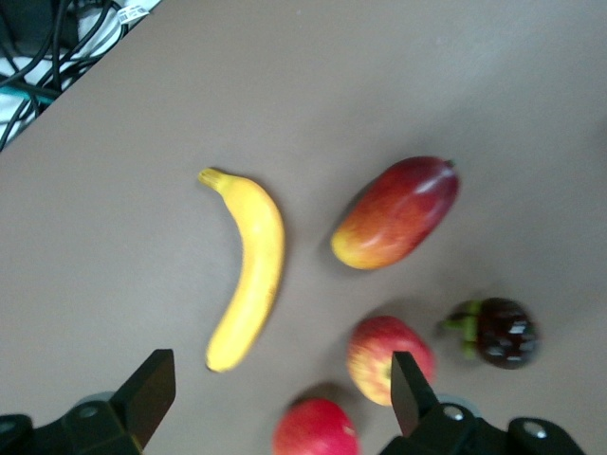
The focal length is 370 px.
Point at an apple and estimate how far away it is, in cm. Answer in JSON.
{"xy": [380, 336], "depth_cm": 30.8}
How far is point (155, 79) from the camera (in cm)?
34.3
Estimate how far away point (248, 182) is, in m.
0.331
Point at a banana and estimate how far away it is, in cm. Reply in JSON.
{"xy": [253, 210], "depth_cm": 32.4}
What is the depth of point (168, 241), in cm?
36.1
